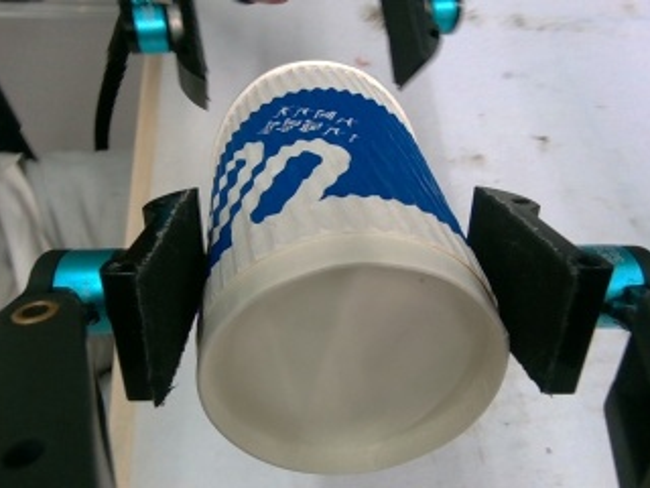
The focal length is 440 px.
In this picture, how far from the camera is the spot at pixel (449, 112)?
=> The depth of the spot at pixel (449, 112) is 30.9 cm.
Checking: how far is the spot at pixel (516, 208) from my camera right now?
=> From where the picture was taken, the spot at pixel (516, 208) is about 8.8 cm away.
Depth of the spot at pixel (592, 228) from the viewer?
=> Relative to the camera, the spot at pixel (592, 228) sits at a depth of 27.5 cm.
between the spot at pixel (212, 74) and the spot at pixel (299, 245) which is further from camera
=> Of the spot at pixel (212, 74) and the spot at pixel (299, 245), the one with the larger depth is the spot at pixel (212, 74).
Hey, which is nearer the camera, the spot at pixel (43, 379) or the spot at pixel (437, 326)?
=> Measured from the camera, the closer of the spot at pixel (43, 379) and the spot at pixel (437, 326) is the spot at pixel (43, 379).
Could you work out the distance between the spot at pixel (299, 245) and the spot at pixel (437, 326)?
=> Going straight from the spot at pixel (299, 245) to the spot at pixel (437, 326) covers 2.8 cm.
How far off is the spot at pixel (516, 208) from the spot at pixel (592, 228)?
=> The segment joining the spot at pixel (592, 228) and the spot at pixel (516, 208) has a length of 22.4 cm.
